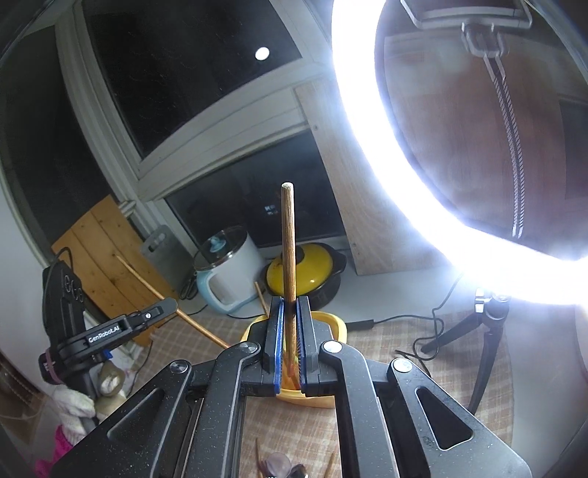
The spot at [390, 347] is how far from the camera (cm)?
About 32.2 centimetres
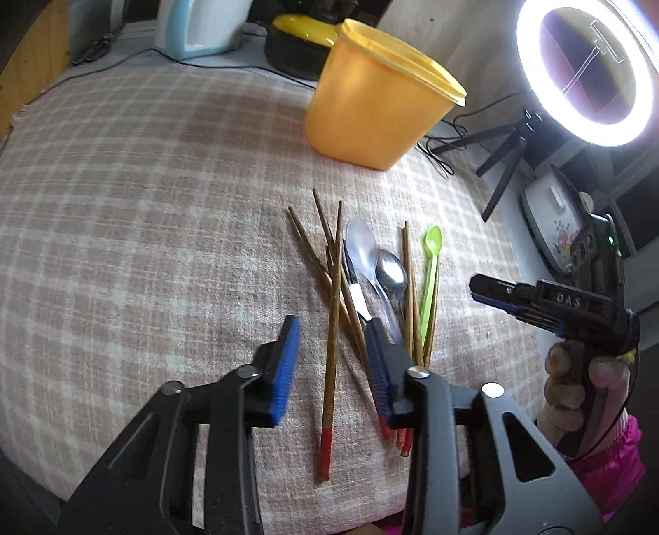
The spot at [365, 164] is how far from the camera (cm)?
About 28.3 centimetres
